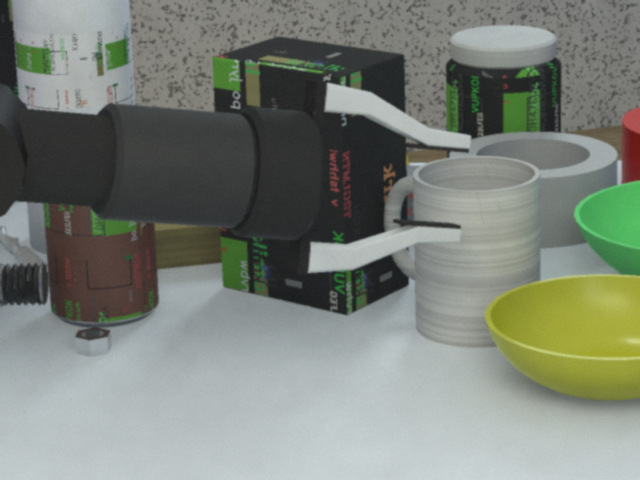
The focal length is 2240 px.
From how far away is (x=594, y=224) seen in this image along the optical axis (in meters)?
1.416

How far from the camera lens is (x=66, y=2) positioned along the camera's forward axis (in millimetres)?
1423

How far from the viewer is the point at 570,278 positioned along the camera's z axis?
1291mm

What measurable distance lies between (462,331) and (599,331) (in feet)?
0.258

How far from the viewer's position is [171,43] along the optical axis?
4349 mm

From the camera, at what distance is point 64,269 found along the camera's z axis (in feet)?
4.393

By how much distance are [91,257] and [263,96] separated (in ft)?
0.463

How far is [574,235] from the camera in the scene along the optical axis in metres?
1.466

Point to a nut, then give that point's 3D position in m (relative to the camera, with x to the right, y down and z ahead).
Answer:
(93, 341), at (-0.131, 0.059, 1.300)

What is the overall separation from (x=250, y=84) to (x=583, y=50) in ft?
11.023

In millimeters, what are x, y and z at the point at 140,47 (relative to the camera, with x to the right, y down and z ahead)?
(-347, -372, 4331)

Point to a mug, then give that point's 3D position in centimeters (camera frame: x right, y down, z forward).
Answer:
[482, 247], at (9.3, 0.4, 127.7)

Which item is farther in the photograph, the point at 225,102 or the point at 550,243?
the point at 550,243

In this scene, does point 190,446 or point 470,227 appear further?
point 470,227

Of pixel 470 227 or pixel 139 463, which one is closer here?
pixel 139 463

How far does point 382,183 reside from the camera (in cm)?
136.0

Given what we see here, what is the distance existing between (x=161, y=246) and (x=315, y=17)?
3.022 m

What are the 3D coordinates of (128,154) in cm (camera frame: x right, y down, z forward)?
(-9.7, -4.3, 113.9)

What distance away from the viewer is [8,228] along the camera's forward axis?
5.055 feet
